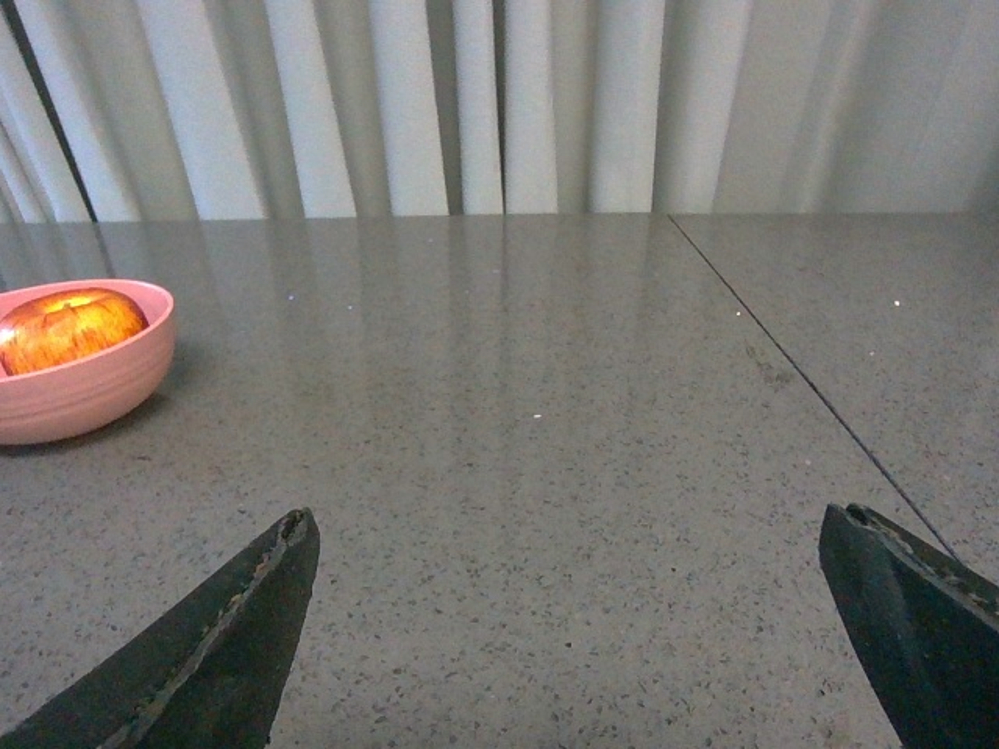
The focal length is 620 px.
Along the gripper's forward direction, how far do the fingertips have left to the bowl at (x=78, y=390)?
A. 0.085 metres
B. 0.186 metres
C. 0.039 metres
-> B
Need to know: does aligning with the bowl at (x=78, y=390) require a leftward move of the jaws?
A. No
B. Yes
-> B
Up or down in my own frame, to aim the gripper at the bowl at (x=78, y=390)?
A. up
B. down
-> B
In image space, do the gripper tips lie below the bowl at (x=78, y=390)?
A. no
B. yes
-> B
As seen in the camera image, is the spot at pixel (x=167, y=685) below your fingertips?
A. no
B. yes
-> B
